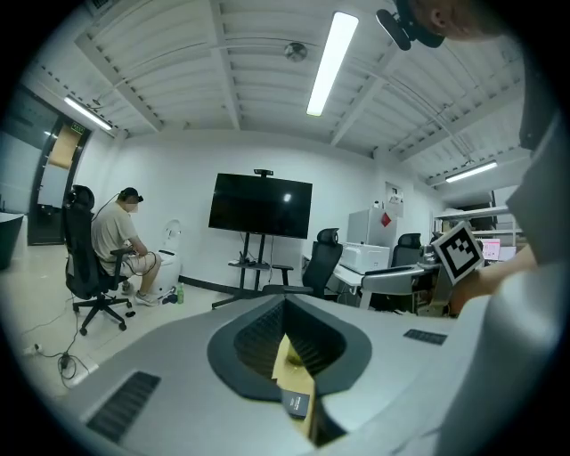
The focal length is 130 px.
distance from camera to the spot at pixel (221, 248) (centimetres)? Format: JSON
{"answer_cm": 239}

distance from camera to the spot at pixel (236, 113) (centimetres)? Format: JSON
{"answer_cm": 208}

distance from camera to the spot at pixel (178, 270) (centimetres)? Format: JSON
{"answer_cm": 218}

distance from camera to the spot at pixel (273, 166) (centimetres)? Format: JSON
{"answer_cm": 260}

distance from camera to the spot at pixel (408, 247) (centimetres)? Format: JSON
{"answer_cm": 165}

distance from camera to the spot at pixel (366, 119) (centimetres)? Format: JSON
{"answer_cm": 207}

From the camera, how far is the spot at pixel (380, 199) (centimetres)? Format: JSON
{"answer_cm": 267}

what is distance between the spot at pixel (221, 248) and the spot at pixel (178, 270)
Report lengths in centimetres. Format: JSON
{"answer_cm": 104}

